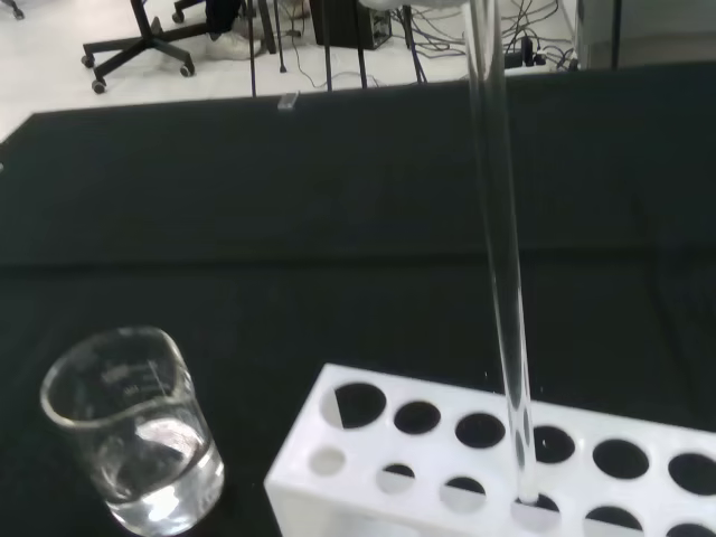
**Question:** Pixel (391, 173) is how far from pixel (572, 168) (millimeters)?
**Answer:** Best guess: 163 millimetres.

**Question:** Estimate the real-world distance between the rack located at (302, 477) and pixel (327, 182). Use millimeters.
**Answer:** 397 millimetres or so.

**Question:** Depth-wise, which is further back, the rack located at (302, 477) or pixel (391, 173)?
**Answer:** I'd go with pixel (391, 173).

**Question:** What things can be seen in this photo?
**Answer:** A glass beaker of clear liquid, a white rack with round holes, a clear glass rod or tube, a black table, and chair legs and cables behind it.

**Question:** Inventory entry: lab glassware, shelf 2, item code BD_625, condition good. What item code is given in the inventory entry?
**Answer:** The item code is BD_625.

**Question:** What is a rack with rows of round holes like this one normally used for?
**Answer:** Holding test tubes upright

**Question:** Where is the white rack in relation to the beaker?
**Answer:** To the right of the beaker

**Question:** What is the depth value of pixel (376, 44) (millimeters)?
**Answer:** Roughly 2840 millimetres from the viewpoint.

